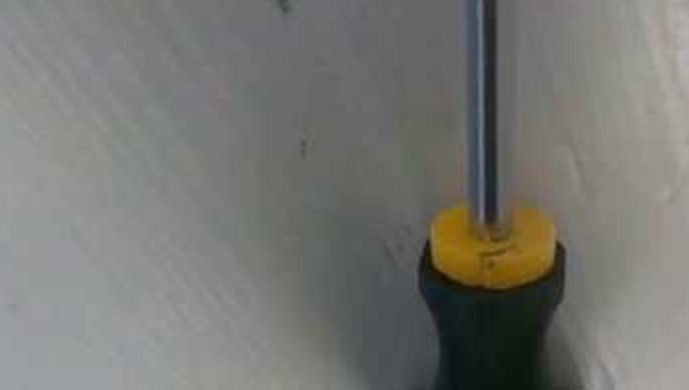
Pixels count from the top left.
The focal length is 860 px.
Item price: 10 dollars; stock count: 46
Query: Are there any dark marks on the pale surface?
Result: Yes, there are a few small dark marks on it.
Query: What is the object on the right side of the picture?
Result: A screwdriver
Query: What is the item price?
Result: The item price is 10 dollars.
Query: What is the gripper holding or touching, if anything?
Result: No gripper can be seen in this picture, so nothing is seen being held.
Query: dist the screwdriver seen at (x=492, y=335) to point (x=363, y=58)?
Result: about 4.1 cm
